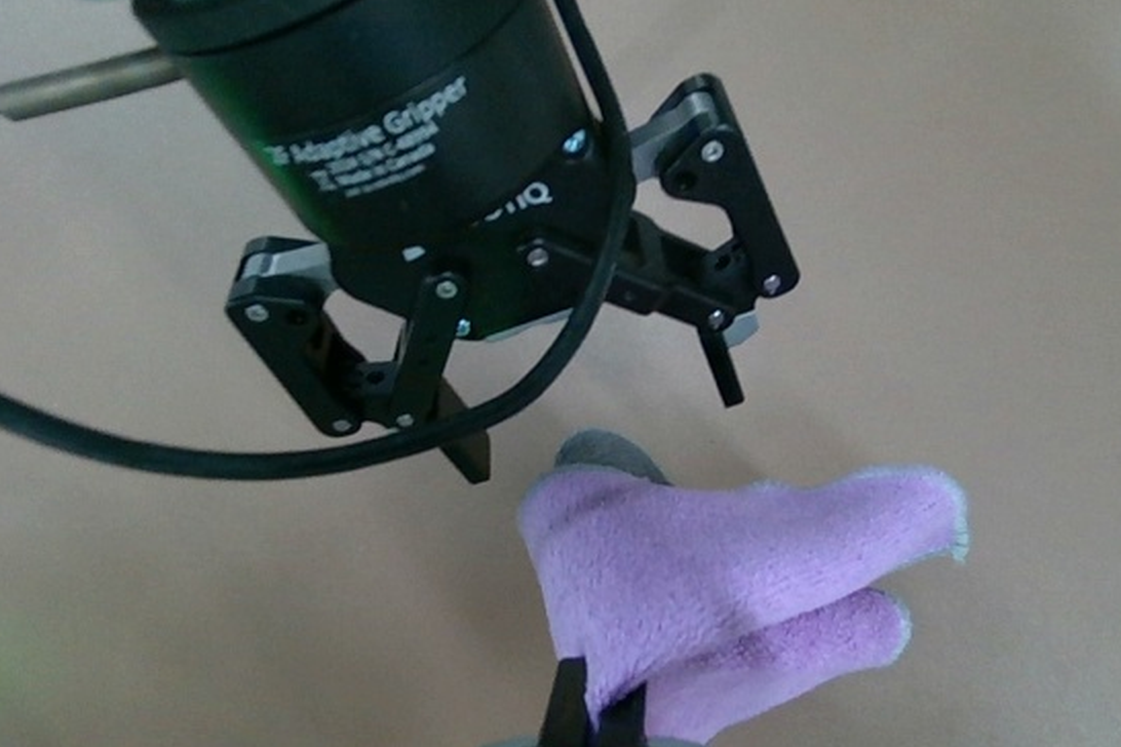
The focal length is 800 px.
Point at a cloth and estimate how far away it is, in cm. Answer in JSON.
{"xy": [744, 565], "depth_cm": 16.8}
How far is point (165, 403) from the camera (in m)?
0.542
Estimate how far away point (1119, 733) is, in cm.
39.8
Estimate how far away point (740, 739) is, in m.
0.428
